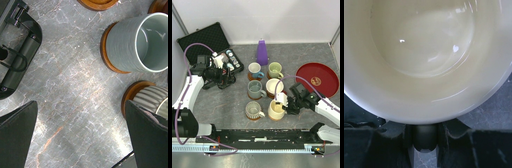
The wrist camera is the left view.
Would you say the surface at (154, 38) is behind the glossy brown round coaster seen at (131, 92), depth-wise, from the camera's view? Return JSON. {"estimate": false}
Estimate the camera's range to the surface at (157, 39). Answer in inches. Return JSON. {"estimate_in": 11.3}
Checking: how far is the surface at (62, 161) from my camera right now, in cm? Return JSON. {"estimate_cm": 31.8}
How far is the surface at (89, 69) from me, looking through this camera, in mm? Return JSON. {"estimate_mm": 306}
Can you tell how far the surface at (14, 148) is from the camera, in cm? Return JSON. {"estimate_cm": 9.6}
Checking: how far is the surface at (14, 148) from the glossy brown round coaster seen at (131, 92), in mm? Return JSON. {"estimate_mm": 286}
